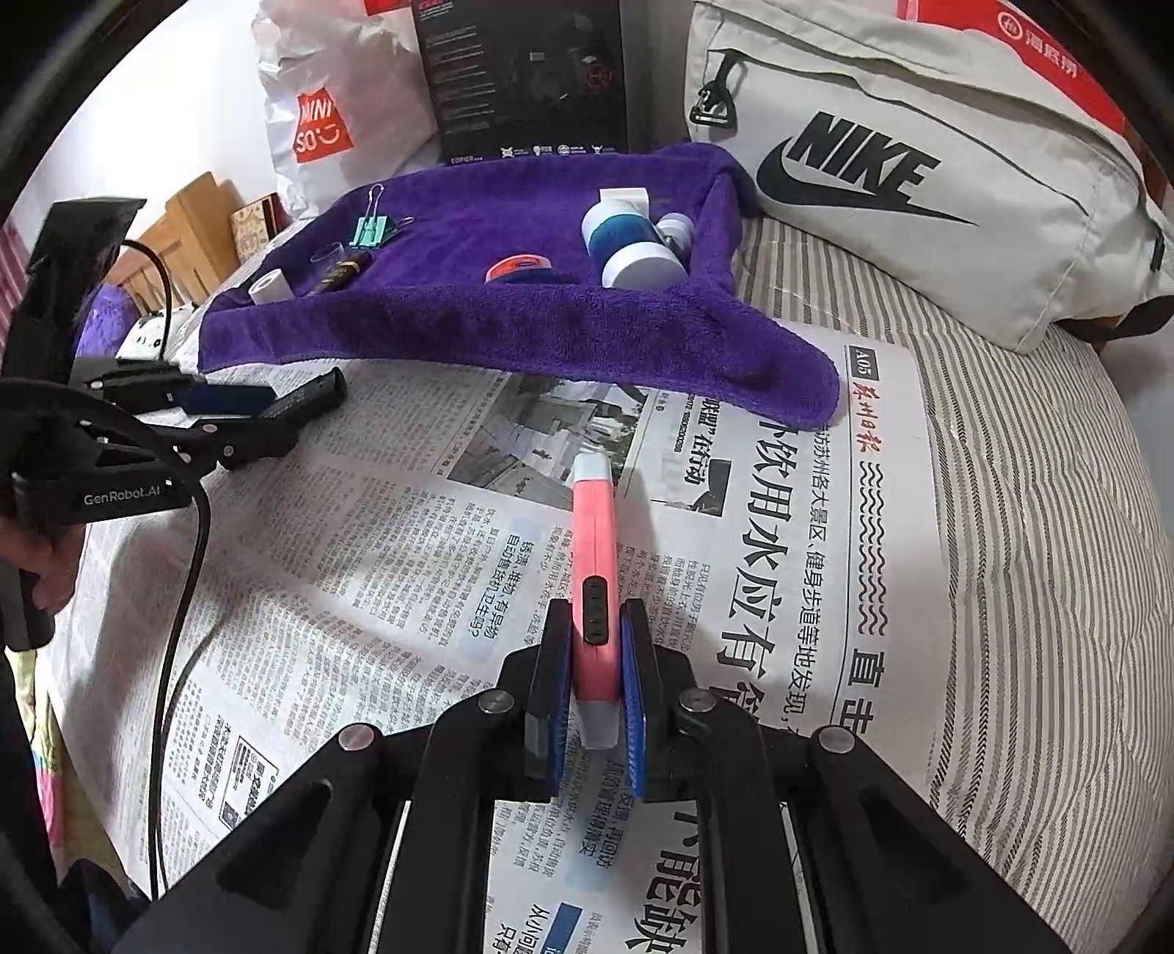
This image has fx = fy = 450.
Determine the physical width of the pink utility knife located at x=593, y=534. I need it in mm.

about 12 millimetres

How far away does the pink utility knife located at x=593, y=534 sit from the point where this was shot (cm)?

about 12.5 centimetres

